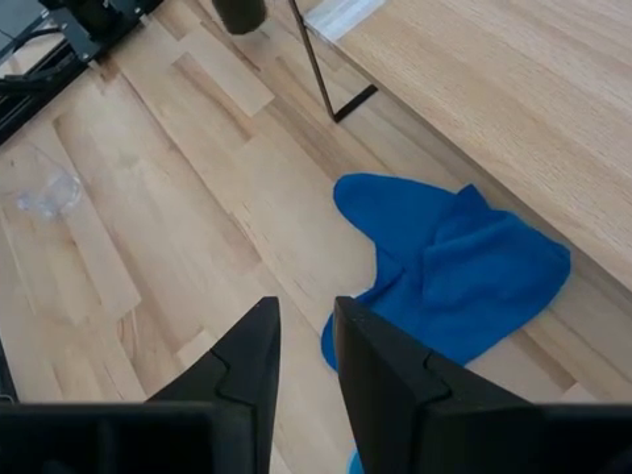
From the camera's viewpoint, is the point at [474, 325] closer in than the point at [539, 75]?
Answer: no
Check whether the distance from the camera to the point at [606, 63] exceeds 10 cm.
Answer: yes
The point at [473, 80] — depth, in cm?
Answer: The depth is 29.4 cm.
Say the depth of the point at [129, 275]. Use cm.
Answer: Estimated at 48.7 cm.
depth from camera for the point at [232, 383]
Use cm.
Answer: It's about 6.3 cm away.
